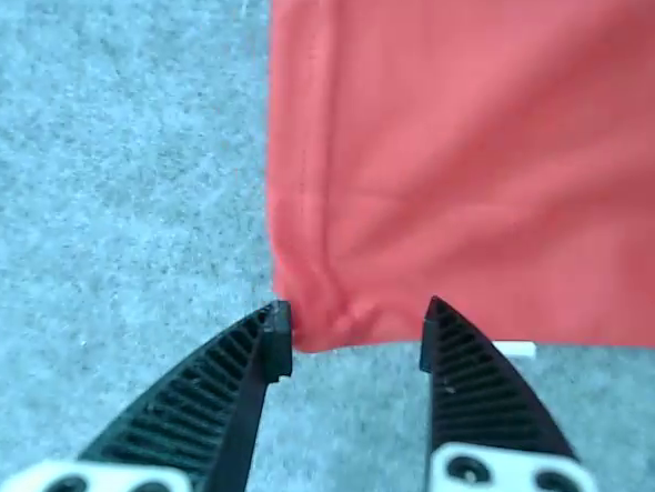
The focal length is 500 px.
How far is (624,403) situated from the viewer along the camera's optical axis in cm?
17.3

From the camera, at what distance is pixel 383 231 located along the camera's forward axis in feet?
0.47

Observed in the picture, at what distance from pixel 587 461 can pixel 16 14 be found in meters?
0.23

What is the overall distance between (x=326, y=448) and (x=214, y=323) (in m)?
0.06

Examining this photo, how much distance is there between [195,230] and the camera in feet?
0.50

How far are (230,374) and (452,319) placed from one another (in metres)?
0.05

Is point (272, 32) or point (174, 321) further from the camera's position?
point (174, 321)

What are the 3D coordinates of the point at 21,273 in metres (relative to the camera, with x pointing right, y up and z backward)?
(-0.097, -0.009, -0.158)

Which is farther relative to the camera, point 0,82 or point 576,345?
point 576,345

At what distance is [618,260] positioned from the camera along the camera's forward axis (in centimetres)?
15.2

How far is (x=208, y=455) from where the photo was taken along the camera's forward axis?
0.08 meters

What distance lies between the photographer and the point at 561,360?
167 millimetres

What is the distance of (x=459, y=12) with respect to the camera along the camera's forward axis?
130mm

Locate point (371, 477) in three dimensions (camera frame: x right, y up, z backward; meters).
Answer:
(0.016, -0.083, -0.185)

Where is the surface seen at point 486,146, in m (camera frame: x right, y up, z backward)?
(0.044, 0.028, -0.140)

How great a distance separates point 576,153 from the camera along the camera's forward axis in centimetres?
14.2

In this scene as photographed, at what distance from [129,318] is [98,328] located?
1.1 cm

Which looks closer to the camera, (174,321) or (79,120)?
(79,120)

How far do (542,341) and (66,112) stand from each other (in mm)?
158

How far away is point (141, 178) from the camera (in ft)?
0.48

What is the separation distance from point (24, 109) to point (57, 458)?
0.408ft
